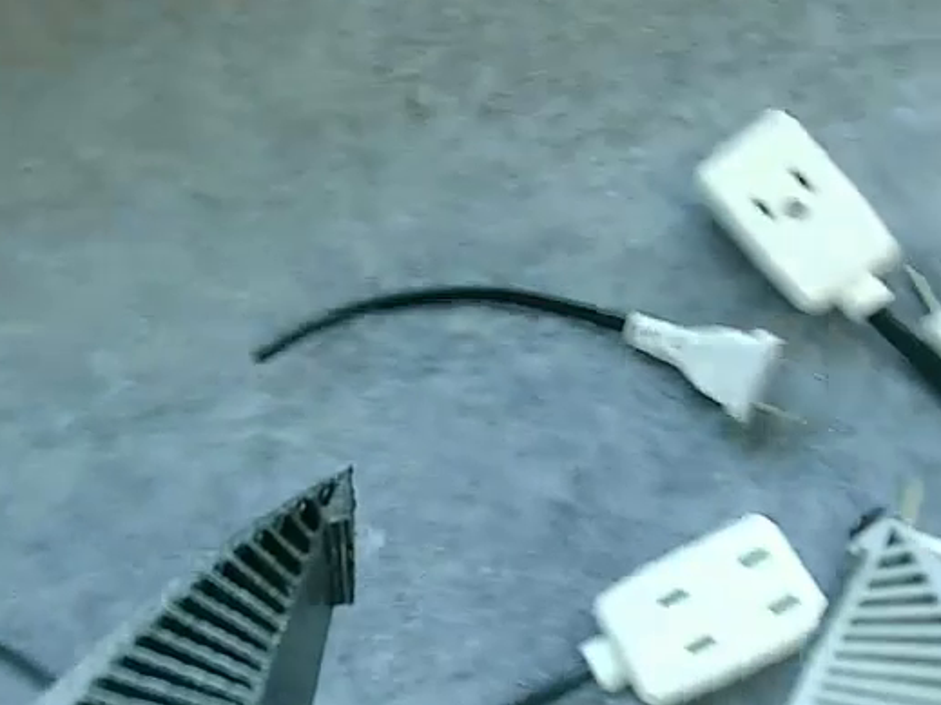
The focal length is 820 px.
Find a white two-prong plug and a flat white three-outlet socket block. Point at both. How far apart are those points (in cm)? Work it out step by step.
White two-prong plug: at (711, 357), depth: about 23.0 cm
Flat white three-outlet socket block: at (711, 608), depth: about 19.4 cm
Gap across the image: about 6.1 cm
Depth gap = 23.0 - 19.4 = 3.6 cm
Total distance = sqrt(gap across the image^2 + depth gap^2) = sqrt(6.1^2 + 3.6^2) = 7.1 cm
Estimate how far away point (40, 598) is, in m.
0.267
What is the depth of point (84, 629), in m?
0.259
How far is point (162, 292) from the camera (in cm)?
30.0
